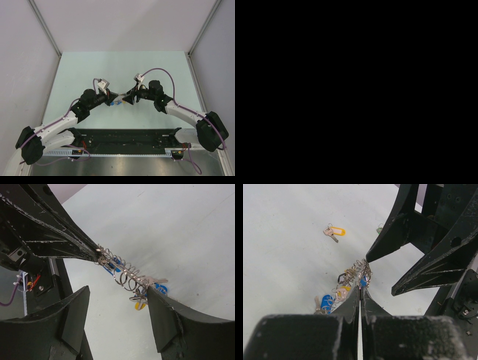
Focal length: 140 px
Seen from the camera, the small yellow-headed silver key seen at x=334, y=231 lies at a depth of 41.0 cm.
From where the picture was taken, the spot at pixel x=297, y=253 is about 34.9 cm away.
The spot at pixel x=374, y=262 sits 40.5 cm from the camera.
